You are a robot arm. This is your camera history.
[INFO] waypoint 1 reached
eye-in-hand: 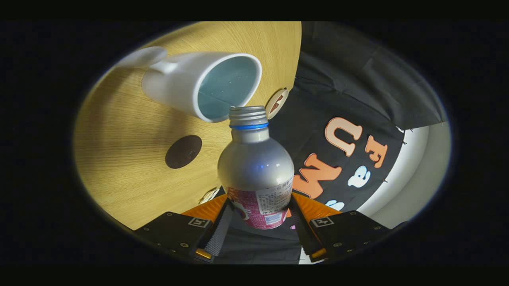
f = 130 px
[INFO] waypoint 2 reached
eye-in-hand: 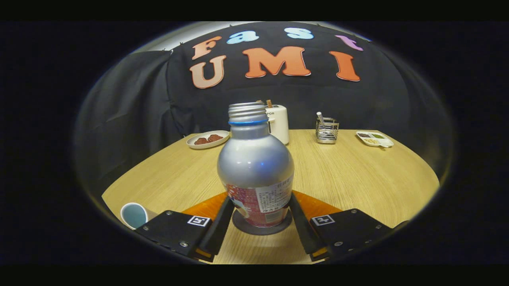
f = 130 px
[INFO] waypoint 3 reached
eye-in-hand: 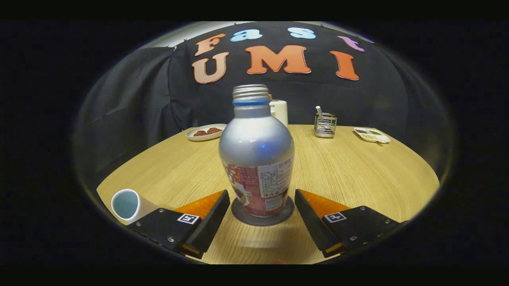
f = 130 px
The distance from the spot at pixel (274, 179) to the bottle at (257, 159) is 33 mm.
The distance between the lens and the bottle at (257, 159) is 102 mm.
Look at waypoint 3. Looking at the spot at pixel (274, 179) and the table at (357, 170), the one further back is the table at (357, 170).
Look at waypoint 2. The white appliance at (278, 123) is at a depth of 507 mm.
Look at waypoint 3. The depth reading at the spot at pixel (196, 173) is 313 mm.
